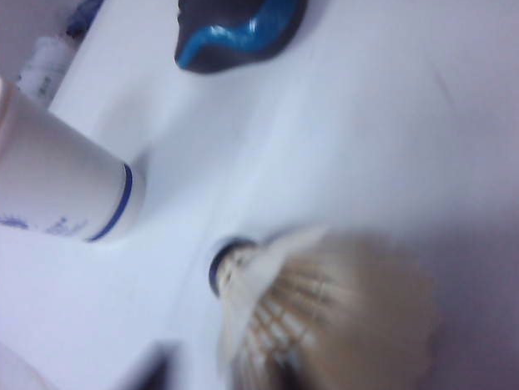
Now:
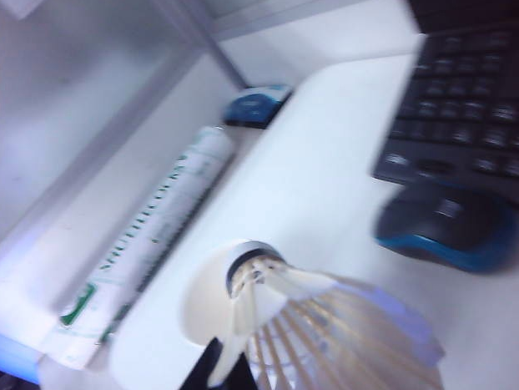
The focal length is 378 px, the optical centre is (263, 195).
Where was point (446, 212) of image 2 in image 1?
out of view
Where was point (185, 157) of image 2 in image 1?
[20, 74]
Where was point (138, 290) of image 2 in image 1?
hidden
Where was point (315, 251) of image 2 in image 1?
[137, 107]
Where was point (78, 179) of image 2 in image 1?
out of view
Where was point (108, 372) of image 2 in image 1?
out of view
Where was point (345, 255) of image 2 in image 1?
[163, 97]
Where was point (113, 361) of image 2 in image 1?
out of view
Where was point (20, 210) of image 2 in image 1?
out of view
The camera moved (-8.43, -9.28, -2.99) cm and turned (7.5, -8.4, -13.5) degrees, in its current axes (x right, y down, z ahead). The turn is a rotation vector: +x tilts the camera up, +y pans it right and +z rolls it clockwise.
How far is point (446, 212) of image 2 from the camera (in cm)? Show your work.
Match in image 1: out of view, so can't triangulate
Depth ≈ 24.6 cm
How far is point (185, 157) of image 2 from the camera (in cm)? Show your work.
Match in image 1: (20, 74)
Lens distortion: small
Without the rotation = (20, 74) rotated by (-7.5, 8.4, 13.5) degrees = (124, 92)
Shift in y = 92 − 157 = -65 px
Pixels from centre = 92 − 195 = -103 px
Depth = (focal length × move down − pixels from centre × move ahead) ÷ shift = (378 × (-9.28) − (-103) × (-2.99)) ÷ (-65) = (-3507.84 − 307.97) ÷ (-65) = -3815.81 ÷ (-65) = 58.7 cm
